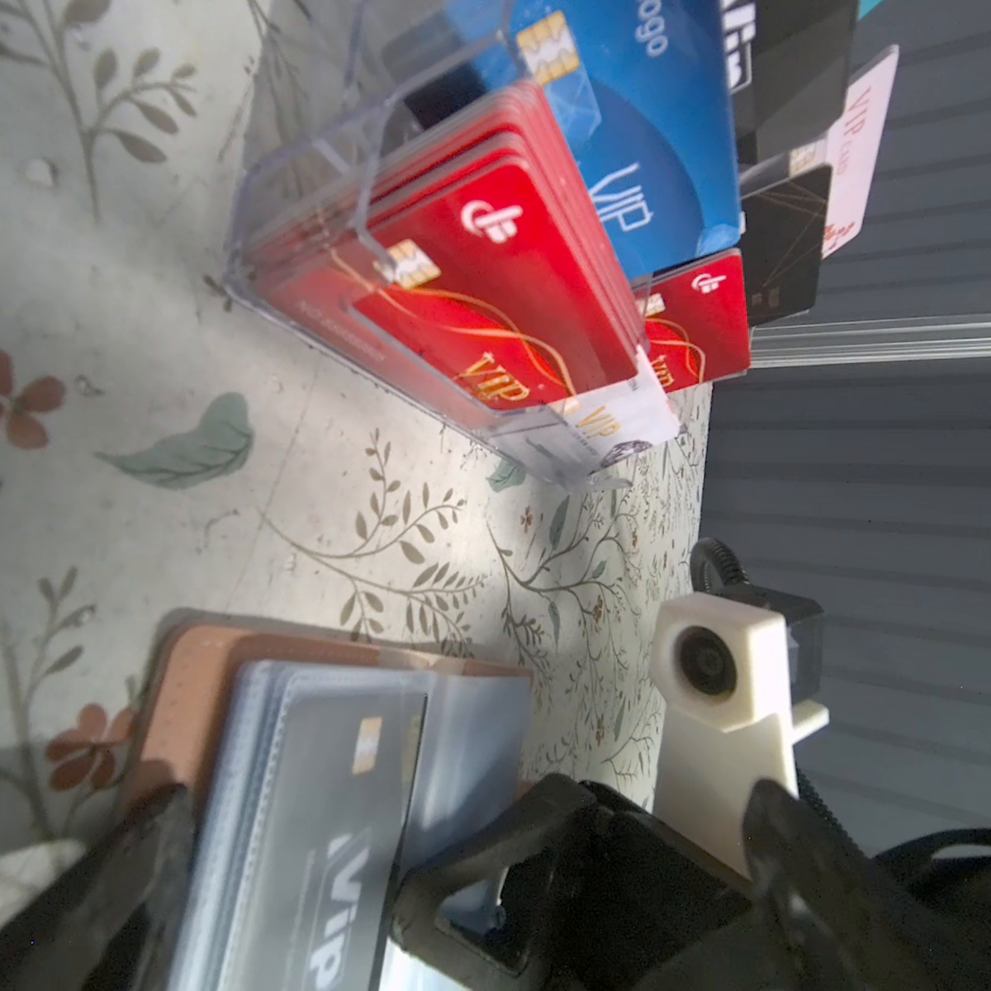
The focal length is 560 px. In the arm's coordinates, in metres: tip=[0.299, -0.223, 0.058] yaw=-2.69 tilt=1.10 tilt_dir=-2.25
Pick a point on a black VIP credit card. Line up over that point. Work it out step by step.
Black VIP credit card: pixel (787, 211)
Spot straight below the gripper: (303, 762)
Gap right in the image: about 0.126 m
Gap up in the image: about 0.128 m
Image right, in the arm's axes = (cos(yaw), sin(yaw)) = (cos(-2.69), sin(-2.69)) = (-0.900, -0.436)
Image up, in the arm's axes = (-sin(yaw), cos(yaw)) = (0.436, -0.900)
Move = gap right * image right + gap up * image up = 0.126 * (-0.900, -0.436) + 0.128 * (0.436, -0.900) = (-0.058, -0.170) m
Goal = tip + move = (0.299, -0.223) + (-0.058, -0.170) = (0.241, -0.393) m
Length of the move = sqrt((-0.058)^2 + (-0.170)^2) = 0.180 m
Lined up before moving (within 0.02 m)? 0.180 >= 0.02, so no
